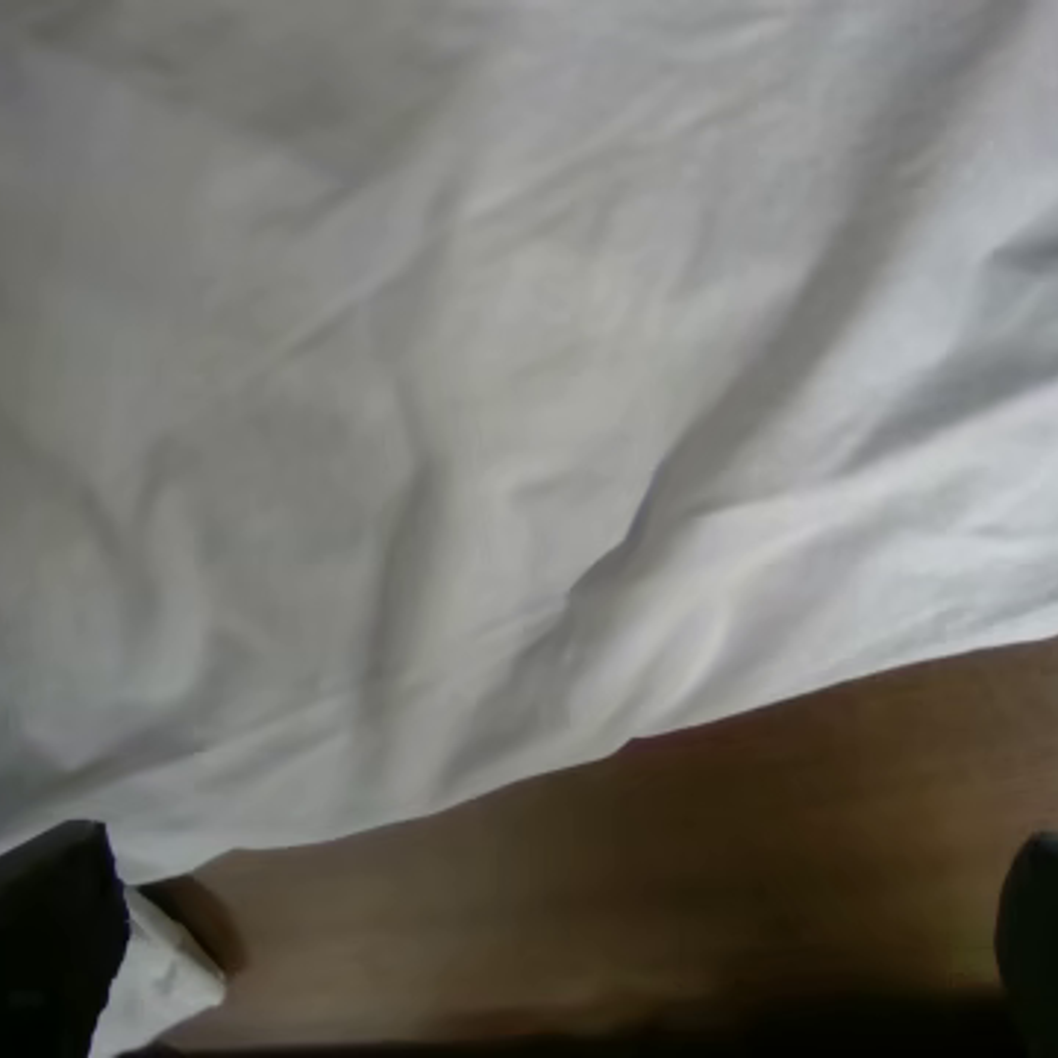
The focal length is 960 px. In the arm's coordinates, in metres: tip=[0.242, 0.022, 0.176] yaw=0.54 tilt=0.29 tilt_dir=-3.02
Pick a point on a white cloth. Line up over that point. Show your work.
White cloth: pixel (345, 398)
Spot straight below the gripper: (742, 457)
Gap right in the picture ≈ -0.119 m
Gap up in the picture ≈ 0.011 m
Picture right, in the arm's axes = (cos(yaw), sin(yaw)) = (cos(0.54), sin(0.54)) = (0.858, 0.514)
Picture up, in the arm's axes = (-sin(yaw), cos(yaw)) = (-0.514, 0.858)
Move = gap right × picture right + gap up × picture up = -0.119 × (0.858, 0.514) + 0.011 × (-0.514, 0.858) = (-0.108, -0.052) m
Target = tip + move = (0.242, 0.022) + (-0.108, -0.052) = (0.134, -0.030) m
Distance to move = √((-0.108)² + (-0.052)²) = 0.120 m
Already lined up (within 0.02 m)? 0.120 ≥ 0.02, so no
